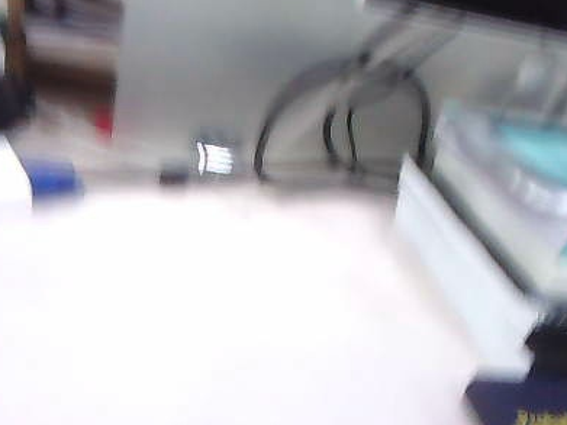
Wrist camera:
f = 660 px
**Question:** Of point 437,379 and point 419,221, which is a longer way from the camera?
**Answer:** point 419,221

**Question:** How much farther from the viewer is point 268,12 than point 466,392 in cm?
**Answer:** 14.1

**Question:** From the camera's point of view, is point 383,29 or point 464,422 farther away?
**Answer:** point 383,29

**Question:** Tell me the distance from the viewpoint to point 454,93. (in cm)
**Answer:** 54.1

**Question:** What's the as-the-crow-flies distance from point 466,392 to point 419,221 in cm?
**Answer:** 16.7

